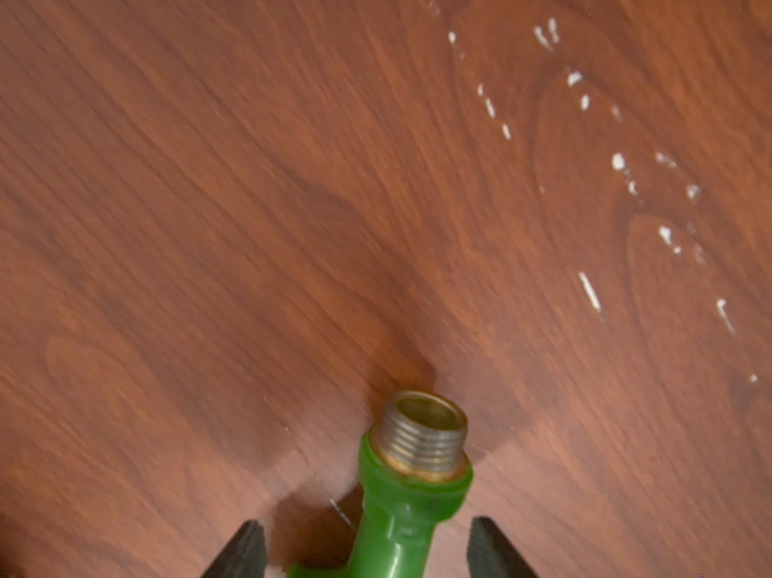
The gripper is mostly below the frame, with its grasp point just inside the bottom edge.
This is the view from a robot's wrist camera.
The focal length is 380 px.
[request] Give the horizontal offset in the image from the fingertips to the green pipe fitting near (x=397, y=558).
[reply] 5 millimeters right
